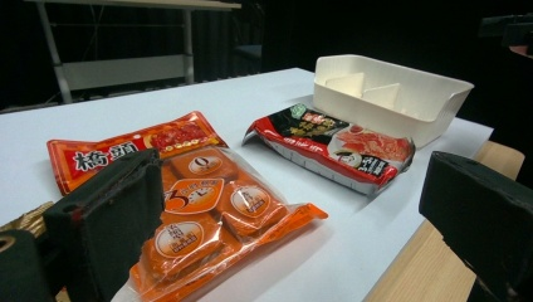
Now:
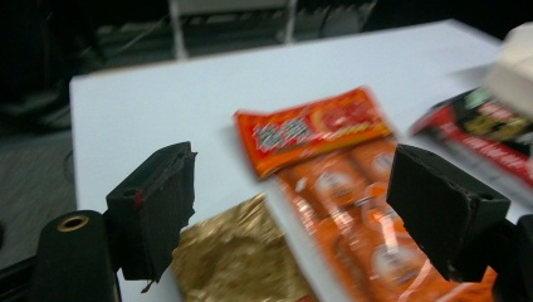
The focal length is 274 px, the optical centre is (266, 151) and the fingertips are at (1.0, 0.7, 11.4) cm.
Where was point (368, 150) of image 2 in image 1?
[190, 155]
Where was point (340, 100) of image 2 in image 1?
[173, 123]
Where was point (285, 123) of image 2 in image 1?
[113, 147]
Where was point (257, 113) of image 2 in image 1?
[78, 142]
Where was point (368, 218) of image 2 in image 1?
[166, 206]
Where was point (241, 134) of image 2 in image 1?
[54, 159]
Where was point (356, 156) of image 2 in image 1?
[175, 161]
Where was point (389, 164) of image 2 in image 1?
[207, 162]
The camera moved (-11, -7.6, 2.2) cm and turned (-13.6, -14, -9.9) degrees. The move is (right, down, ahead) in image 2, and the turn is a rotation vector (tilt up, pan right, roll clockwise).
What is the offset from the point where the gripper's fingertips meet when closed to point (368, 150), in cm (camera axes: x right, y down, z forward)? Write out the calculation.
In image 1: (190, 155)
Lens distortion: small
Without the rotation = (190, 155) rotated by (13.6, 14, 9.9) degrees = (264, 83)
Shift in x = 264 - 368 = -104 px
Pixels from centre = 264 - 266 = -2 px
Depth = (focal length × move right - pixels from centre × move ahead) / shift = (274 × (-11) - (-2) × 2.2) / (-104) = (-3014 - (-4.4)) / (-104) = -3009.6 / (-104) = 28.9 cm
Right of the camera = (x - centre x) × depth / focal length = (368 - 266) × 28.9 / 274 = 10.8 cm
Down from the camera = (y - centre y) × depth / focal length = (150 - 151) × 28.9 / 274 = -0.1 cm
Offset = (right, down, depth) - fingertips = (10.8, -0.1, 28.9) - (1.0, 0.7, 11.4) = (9.8, -0.8, 17.5) cm
Is that point where the fingertips would close? no
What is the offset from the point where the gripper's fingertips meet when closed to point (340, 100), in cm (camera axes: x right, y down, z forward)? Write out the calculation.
In image 1: (173, 123)
Lens distortion: small
Without the rotation = (173, 123) rotated by (13.6, 14, 9.9) degrees = (252, 47)
Shift in x = 252 - 340 = -88 px
Pixels from centre = 252 - 266 = -14 px
Depth = (focal length × move right - pixels from centre × move ahead) / shift = (274 × (-11) - (-14) × 2.2) / (-88) = (-3014 - (-30.8)) / (-88) = -2983.2 / (-88) = 33.9 cm
Right of the camera = (x - centre x) × depth / focal length = (340 - 266) × 33.9 / 274 = 9.2 cm
Down from the camera = (y - centre y) × depth / focal length = (100 - 151) × 33.9 / 274 = -6.3 cm
Offset = (right, down, depth) - fingertips = (9.2, -6.3, 33.9) - (1.0, 0.7, 11.4) = (8.2, -7.0, 22.5) cm
Is that point where the fingertips would close? no
